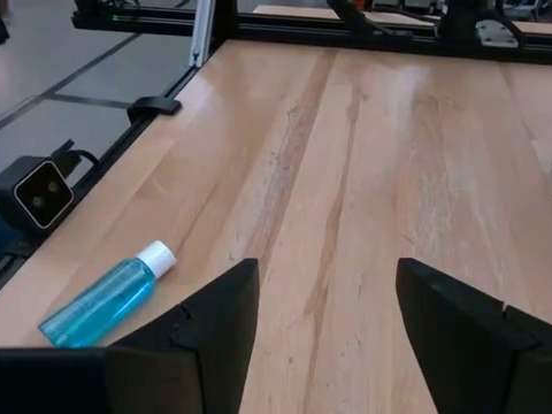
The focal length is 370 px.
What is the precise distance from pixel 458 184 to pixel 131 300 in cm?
29.3

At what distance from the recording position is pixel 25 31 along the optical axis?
3037 mm

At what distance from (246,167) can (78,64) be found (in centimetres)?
272.2

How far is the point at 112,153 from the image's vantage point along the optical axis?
0.394 metres

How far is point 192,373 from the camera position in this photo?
56mm

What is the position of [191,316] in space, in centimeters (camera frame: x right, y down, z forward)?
(-1.6, 2.0, 6.9)

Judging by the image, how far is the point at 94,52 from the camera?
2.712 meters

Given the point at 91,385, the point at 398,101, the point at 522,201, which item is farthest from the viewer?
the point at 398,101

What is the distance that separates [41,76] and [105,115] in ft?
2.512

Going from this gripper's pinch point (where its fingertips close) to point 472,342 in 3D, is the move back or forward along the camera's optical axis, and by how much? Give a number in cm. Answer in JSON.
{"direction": "back", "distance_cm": 4.1}

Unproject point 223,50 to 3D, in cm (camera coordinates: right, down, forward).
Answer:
(-8.1, -24.6, 58.7)

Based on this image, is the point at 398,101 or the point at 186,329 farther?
the point at 398,101

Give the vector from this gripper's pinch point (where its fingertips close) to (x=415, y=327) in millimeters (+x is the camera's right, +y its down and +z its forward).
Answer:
(20, 11, -18)

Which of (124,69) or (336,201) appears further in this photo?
(124,69)

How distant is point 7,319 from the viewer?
0.257 meters

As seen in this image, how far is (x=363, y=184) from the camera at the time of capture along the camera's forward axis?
344 millimetres

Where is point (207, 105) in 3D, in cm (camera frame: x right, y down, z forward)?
(-8.3, -12.5, 46.1)

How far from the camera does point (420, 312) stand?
0.088 metres

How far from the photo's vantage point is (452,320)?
0.074m

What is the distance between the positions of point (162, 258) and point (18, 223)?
0.124 meters

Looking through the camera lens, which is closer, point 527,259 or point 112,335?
point 112,335

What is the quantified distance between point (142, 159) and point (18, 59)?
2.966 meters

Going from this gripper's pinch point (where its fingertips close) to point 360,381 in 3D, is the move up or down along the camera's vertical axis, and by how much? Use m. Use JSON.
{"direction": "down", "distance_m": 0.084}

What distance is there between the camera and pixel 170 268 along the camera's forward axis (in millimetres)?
283

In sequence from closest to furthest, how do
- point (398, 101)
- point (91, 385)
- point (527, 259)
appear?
1. point (91, 385)
2. point (527, 259)
3. point (398, 101)

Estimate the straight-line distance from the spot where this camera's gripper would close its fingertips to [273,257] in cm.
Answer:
18.1

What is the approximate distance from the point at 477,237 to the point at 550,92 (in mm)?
308
